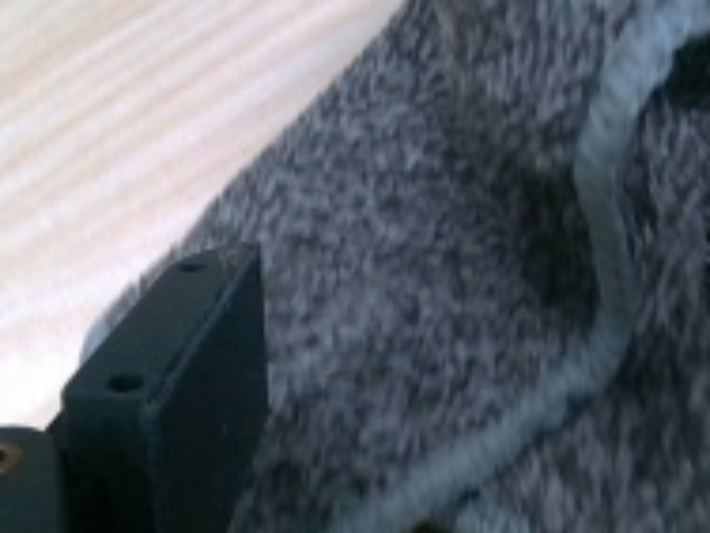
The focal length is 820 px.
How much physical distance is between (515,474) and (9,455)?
6.4 centimetres

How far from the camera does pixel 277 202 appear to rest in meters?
0.133

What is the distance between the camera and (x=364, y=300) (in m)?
0.121

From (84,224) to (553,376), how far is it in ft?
0.322

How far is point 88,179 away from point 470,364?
9.3cm

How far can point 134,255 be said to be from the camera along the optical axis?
0.519ft

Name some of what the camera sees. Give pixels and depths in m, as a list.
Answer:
- cloth (689, 92): 0.133 m

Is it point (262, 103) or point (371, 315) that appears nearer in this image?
point (371, 315)

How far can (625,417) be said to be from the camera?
0.107 metres

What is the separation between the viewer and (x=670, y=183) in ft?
0.362

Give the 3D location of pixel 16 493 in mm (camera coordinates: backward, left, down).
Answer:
(-64, 25, 17)

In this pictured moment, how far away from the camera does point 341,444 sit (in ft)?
0.324

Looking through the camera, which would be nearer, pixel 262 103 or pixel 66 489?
pixel 66 489

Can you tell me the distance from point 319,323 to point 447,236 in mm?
22

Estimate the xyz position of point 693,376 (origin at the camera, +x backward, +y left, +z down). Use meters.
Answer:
(-0.095, -0.041, 0.013)

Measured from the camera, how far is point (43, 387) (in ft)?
0.484

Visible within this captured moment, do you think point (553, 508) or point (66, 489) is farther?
point (553, 508)

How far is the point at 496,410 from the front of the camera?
109 mm
